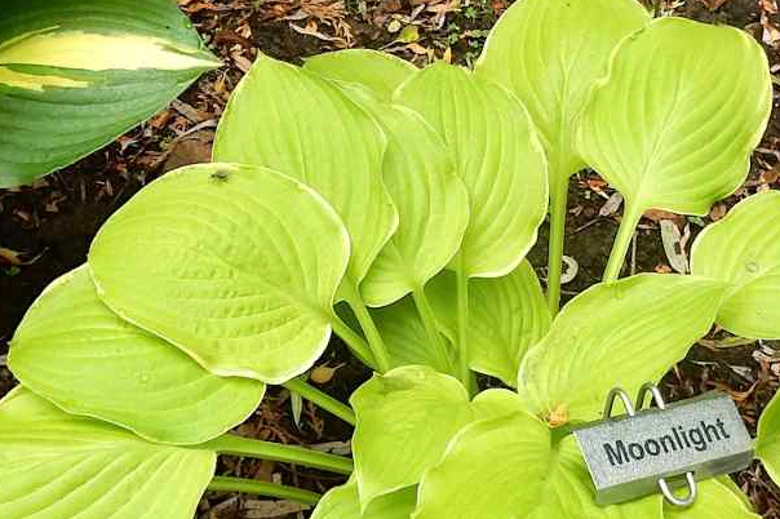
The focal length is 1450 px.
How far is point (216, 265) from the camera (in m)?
0.84
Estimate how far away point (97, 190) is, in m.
1.13
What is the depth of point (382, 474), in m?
0.78
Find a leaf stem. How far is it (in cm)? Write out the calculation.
Position in the image: (278, 453)
Opposite edges: (195, 446), (353, 465)
Apparent span = √((353 − 195)² + (465 − 446)²) = 159 px
Physical span ≈ 9.8 cm
Distance = focal length × physical span ÷ apparent span = 1450 × 9.8 ÷ 159 = 89.4 cm
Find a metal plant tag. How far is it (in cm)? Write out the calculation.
Position in the image: (663, 446)
Opposite edges: (584, 458), (747, 431)
Apparent span = √((747 − 584)² + (458 − 431)²) = 165 px
Physical span ≈ 8.6 cm
Distance = focal length × physical span ÷ apparent span = 1450 × 8.6 ÷ 165 = 75.6 cm
